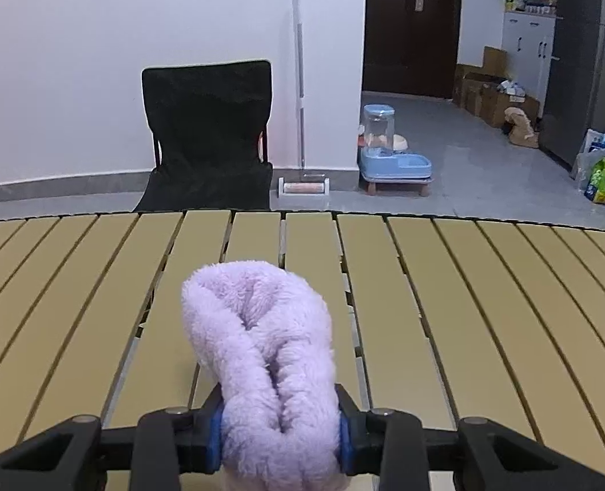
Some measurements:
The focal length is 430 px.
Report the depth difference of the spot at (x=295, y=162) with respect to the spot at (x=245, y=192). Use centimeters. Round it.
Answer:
59
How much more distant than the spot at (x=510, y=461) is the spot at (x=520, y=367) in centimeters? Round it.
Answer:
22
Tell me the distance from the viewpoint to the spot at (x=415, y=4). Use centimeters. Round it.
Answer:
330
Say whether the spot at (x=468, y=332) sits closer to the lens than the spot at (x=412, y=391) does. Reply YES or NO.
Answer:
NO
